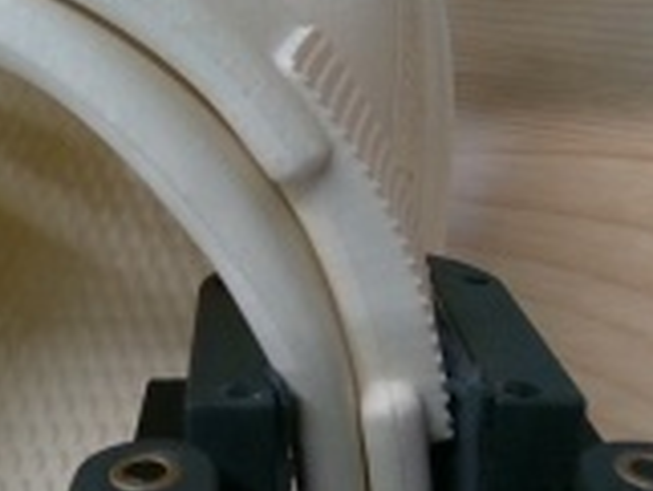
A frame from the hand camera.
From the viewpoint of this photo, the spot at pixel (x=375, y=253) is 0.08 m away.
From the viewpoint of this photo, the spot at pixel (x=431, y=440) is 0.08 m away.
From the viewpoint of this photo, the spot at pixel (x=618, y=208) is 0.18 m away.
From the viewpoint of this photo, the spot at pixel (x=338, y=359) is 0.08 m away.
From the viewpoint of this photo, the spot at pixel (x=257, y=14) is 0.08 m away.
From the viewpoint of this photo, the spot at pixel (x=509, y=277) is 0.19 m away.
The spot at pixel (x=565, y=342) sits 0.18 m from the camera.
